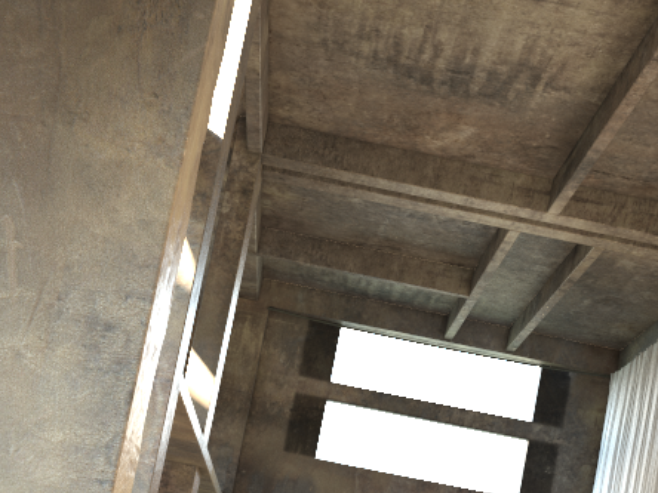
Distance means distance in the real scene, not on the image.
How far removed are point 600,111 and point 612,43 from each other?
1.62 m

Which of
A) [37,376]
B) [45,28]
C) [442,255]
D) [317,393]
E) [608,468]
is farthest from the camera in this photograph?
[317,393]

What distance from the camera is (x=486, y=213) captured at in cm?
2145

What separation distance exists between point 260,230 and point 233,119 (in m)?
12.1

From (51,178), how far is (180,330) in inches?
272

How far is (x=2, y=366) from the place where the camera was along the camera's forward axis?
545cm

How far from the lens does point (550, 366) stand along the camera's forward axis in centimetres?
2981

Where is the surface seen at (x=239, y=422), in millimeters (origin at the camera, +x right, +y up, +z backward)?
(-1993, -3876, -28766)

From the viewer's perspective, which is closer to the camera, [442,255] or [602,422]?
[442,255]

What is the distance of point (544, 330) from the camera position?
1156 inches

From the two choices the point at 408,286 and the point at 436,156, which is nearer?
the point at 436,156

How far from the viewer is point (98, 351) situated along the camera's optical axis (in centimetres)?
548

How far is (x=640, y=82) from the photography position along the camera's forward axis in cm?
1608

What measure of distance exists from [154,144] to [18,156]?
0.58m

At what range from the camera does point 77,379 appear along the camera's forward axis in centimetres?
544

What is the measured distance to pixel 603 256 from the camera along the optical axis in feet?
78.4

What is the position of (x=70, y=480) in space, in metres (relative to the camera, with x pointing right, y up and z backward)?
(-1.07, -0.96, -5.32)

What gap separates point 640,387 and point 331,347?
23.5ft

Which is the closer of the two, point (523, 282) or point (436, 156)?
point (436, 156)

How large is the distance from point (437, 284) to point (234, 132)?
6709mm

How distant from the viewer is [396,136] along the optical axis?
20.6 m

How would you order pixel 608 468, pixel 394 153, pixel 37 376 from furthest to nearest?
pixel 608 468
pixel 394 153
pixel 37 376

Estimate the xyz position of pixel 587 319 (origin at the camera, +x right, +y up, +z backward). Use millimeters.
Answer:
(5480, -1534, -27815)
